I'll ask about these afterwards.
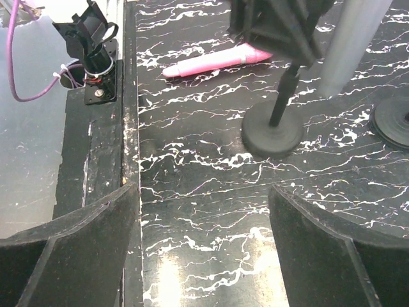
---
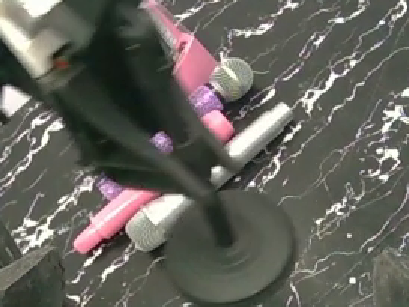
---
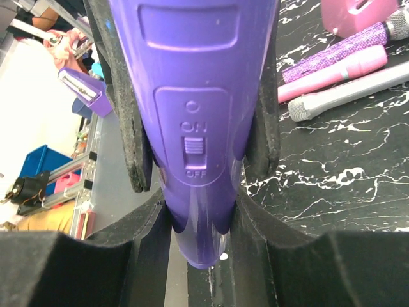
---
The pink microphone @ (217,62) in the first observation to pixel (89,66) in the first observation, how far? About 10.7 inches
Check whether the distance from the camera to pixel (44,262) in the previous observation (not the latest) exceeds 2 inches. Yes
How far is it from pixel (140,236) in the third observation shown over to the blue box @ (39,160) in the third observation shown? About 91.4 inches
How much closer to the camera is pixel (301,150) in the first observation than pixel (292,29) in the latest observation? 6.2 inches
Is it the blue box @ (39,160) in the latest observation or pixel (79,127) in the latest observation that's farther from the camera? Pixel (79,127) in the latest observation
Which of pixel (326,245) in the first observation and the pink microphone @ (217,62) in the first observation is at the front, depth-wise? Pixel (326,245) in the first observation
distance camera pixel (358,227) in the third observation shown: About 14.7 inches
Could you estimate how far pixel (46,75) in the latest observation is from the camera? About 98.2 inches
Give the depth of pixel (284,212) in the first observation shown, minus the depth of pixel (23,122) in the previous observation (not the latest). -31.7 inches
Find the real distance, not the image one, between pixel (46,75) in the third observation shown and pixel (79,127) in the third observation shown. About 23.5 inches
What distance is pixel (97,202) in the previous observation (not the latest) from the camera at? About 29.8 inches
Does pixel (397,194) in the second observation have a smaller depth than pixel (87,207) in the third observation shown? Yes
